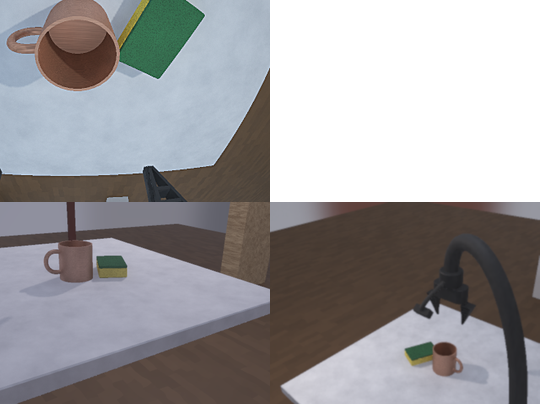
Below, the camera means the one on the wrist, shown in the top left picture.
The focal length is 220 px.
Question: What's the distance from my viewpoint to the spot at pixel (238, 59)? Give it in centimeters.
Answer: About 33.6 cm.

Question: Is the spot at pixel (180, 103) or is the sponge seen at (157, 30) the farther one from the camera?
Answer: The spot at pixel (180, 103).

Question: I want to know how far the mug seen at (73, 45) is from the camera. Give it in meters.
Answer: About 0.262 m.

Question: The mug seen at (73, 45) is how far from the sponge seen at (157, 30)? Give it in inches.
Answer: About 4.2 in.

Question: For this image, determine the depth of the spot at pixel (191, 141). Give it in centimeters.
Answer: About 45.2 cm.

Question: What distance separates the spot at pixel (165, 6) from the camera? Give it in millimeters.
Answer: About 228 mm.

